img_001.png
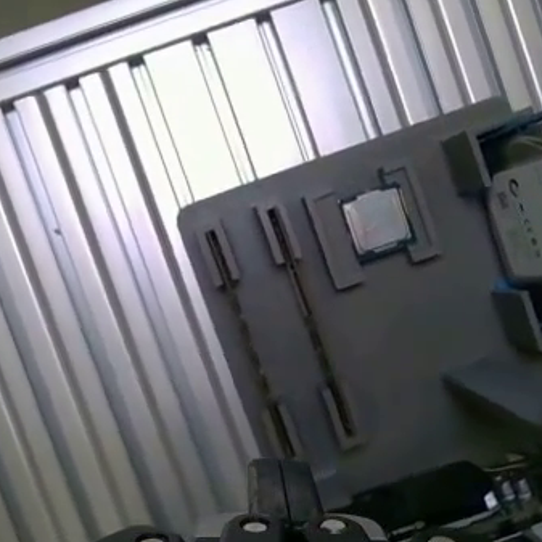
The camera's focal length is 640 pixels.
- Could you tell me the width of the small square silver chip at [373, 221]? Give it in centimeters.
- 3.3 centimeters
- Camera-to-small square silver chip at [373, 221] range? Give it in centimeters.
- 35.8 centimeters
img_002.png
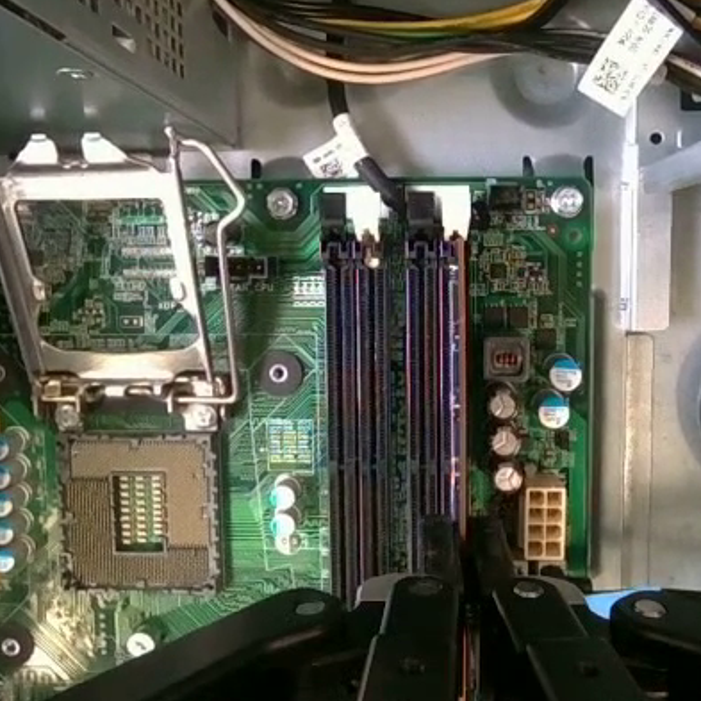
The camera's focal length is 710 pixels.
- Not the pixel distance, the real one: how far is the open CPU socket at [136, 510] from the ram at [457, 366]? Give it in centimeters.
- 9.4 centimeters
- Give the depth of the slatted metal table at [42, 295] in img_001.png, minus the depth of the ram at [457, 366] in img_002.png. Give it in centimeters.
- 20.5 centimeters
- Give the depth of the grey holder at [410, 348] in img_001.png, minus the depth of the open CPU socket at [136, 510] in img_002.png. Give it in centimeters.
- 18.7 centimeters
